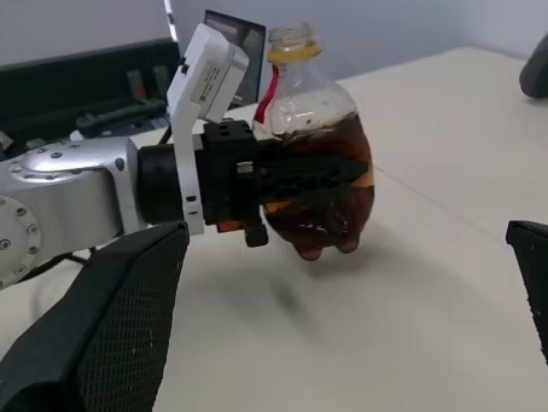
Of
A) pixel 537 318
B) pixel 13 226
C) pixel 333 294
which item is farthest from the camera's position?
pixel 333 294

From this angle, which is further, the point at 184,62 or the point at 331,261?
the point at 331,261

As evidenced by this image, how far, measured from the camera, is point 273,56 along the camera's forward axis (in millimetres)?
291

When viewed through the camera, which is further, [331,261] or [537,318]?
[331,261]

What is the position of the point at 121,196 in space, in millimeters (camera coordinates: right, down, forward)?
(-83, -5, 261)

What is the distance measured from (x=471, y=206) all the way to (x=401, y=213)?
58 millimetres

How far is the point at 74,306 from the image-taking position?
0.068 metres

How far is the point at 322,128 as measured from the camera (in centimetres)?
28.0

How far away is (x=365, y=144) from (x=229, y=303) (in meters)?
0.138

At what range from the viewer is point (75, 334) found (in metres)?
0.063

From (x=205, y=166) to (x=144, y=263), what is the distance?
18.9cm

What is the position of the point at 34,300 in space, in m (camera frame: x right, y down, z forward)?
(-0.172, 0.067, 0.350)

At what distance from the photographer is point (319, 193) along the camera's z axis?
28.7 cm

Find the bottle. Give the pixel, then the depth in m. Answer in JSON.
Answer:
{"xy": [314, 132], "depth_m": 0.280}

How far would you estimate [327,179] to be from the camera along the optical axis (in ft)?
0.934

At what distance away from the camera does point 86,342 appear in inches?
2.45

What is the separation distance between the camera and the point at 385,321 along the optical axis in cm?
29.1
